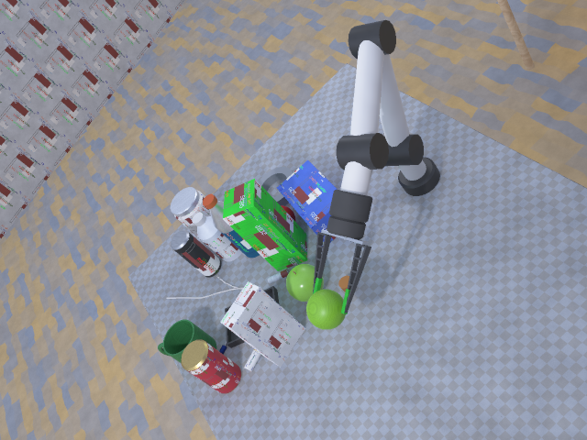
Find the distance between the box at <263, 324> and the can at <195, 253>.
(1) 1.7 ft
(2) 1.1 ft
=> 2
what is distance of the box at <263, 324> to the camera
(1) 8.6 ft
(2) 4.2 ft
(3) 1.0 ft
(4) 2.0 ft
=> 2
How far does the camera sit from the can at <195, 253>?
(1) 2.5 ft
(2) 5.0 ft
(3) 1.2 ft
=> 2
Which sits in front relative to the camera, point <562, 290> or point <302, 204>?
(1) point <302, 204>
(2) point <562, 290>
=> 2
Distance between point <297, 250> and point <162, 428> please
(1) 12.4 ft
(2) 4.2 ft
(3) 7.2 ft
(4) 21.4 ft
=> 2
